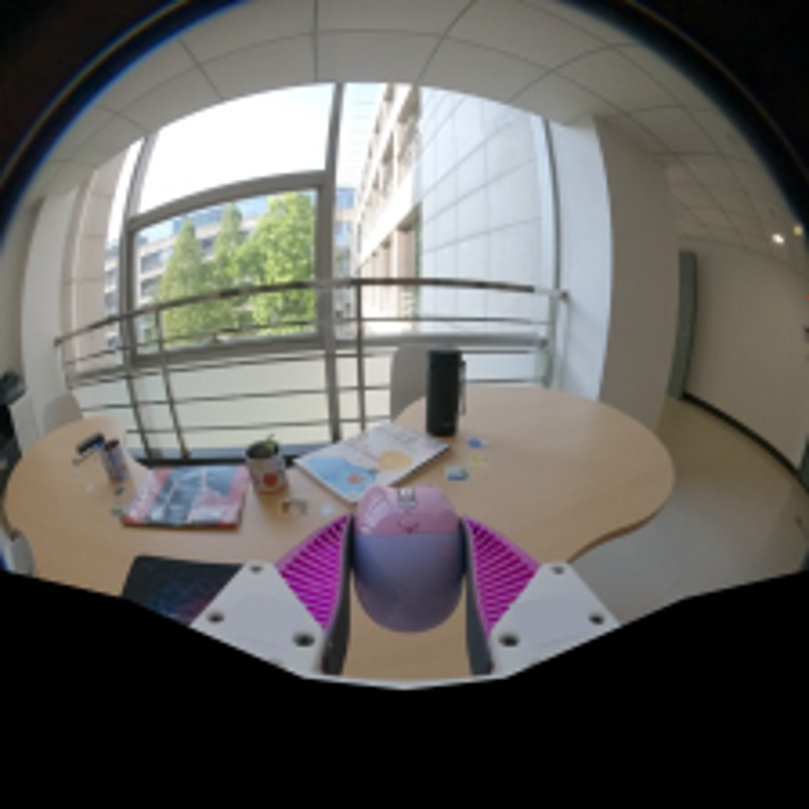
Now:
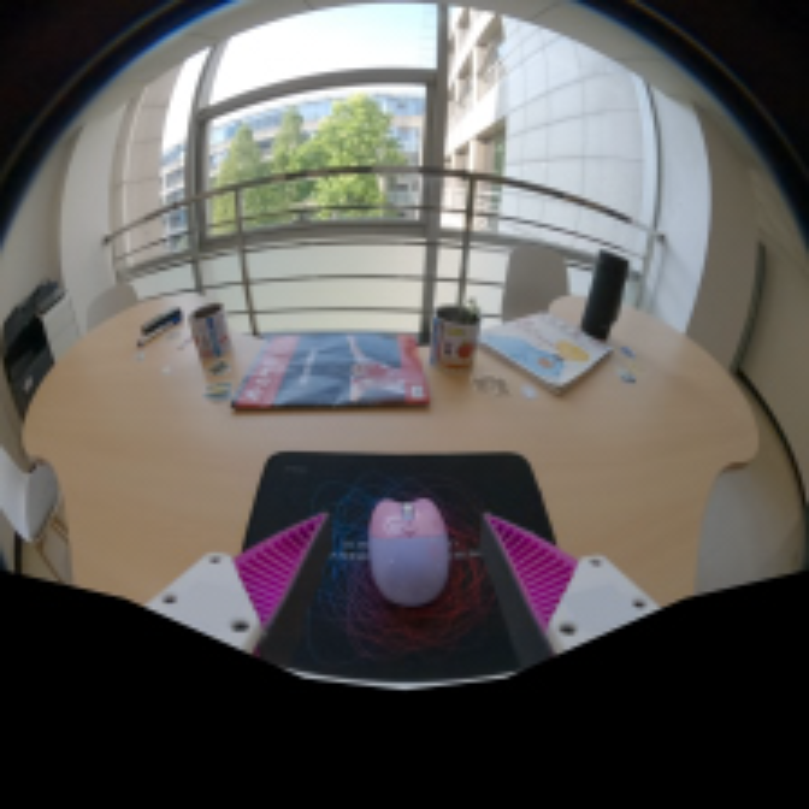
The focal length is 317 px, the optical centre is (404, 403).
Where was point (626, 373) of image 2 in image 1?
[458, 470]
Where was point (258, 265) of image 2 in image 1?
[180, 385]
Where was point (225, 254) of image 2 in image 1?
[152, 373]
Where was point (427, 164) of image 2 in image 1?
[318, 277]
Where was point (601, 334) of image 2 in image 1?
[446, 431]
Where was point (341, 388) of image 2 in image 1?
[184, 512]
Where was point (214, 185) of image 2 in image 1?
[146, 300]
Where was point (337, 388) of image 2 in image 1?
[182, 512]
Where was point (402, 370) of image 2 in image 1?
[228, 498]
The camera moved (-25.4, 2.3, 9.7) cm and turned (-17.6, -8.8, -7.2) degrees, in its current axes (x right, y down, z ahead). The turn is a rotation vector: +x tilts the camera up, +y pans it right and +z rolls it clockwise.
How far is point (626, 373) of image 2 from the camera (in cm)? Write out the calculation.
Same point in image 1: (458, 470)
Lens distortion: too large to triangulate
Estimated depth: about 53.6 cm
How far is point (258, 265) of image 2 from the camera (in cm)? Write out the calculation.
Same point in image 1: (180, 385)
Lens distortion: too large to triangulate
Estimated depth: about 163.7 cm
